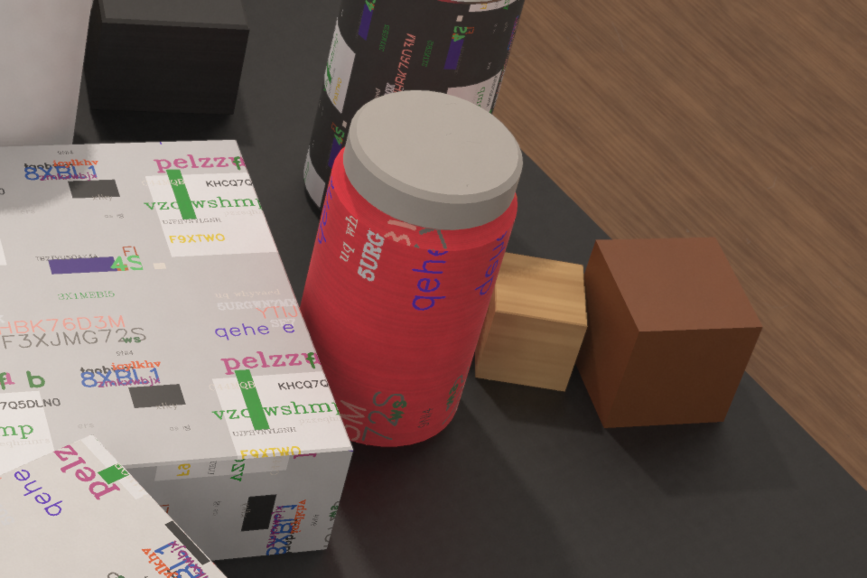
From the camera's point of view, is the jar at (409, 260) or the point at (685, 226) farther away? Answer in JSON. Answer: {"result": "point at (685, 226)"}
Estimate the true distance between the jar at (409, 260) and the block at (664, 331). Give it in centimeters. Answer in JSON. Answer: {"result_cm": 11.5}
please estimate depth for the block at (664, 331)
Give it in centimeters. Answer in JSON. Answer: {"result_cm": 80.3}
